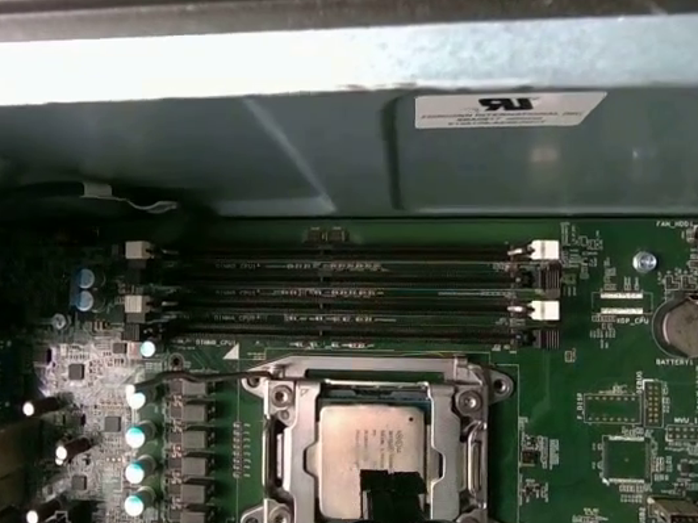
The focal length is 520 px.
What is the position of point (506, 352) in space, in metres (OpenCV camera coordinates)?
(0.059, 0.034, 0.193)

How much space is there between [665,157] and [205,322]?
6.43 inches

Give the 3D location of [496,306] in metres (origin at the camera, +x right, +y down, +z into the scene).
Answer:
(0.054, 0.017, 0.191)

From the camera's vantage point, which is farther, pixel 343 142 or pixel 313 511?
pixel 313 511

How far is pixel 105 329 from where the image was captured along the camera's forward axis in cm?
21.1

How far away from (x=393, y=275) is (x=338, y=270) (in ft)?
0.070

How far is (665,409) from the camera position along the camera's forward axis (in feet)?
0.609

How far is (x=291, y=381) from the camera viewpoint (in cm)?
19.5

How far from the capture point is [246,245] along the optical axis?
0.207 meters

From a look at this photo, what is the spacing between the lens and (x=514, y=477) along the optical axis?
0.623ft

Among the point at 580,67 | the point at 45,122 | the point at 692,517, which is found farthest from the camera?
the point at 692,517

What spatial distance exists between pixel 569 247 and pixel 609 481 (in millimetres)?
87

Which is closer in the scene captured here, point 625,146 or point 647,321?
point 625,146

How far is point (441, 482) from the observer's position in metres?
0.186

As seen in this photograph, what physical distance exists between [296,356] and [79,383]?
0.092 meters

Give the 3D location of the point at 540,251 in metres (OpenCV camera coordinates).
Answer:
(0.066, -0.003, 0.178)

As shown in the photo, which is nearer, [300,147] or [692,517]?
[300,147]

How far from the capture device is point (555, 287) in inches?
6.96

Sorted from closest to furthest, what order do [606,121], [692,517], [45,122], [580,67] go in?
[580,67], [606,121], [45,122], [692,517]

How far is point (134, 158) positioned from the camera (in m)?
0.141

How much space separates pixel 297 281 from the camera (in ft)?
0.662

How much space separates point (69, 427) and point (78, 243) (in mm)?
76

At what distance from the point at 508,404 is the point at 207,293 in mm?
123
